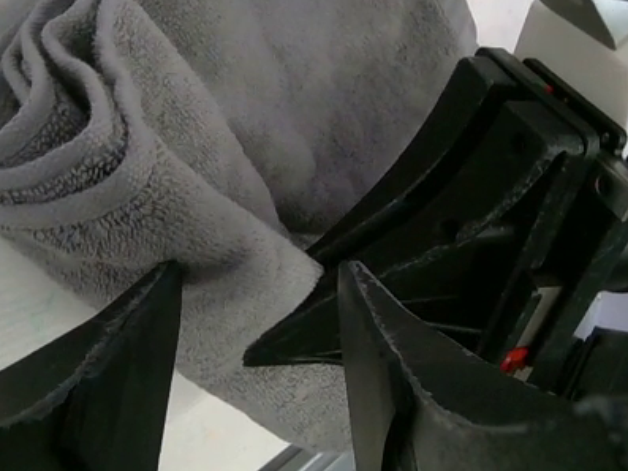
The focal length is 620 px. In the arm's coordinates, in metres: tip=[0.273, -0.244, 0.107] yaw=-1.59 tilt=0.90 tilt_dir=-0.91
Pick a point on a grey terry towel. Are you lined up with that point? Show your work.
Grey terry towel: pixel (100, 117)
Where the gripper would land if lowered vertically: (70, 172)
Error right in the picture ≈ -0.032 m (measured parallel to the ground, though from here the point appears right of the landing spot)
Error up in the picture ≈ 0.040 m
Picture right, in the arm's axes = (cos(yaw), sin(yaw)) = (cos(-1.59), sin(-1.59)) = (-0.019, -1.000)
Picture up, in the arm's axes = (-sin(yaw), cos(yaw)) = (1.000, -0.019)
Move = error right × picture right + error up × picture up = -0.032 × (-0.019, -1.000) + 0.040 × (1.000, -0.019) = (0.041, 0.031) m
New position = tip + move = (0.273, -0.244) + (0.041, 0.031) = (0.314, -0.213) m
Length of the move = √(0.041² + 0.031²) = 0.051 m
Lined up (within 0.02 m)? 0.051 ≥ 0.02, so no
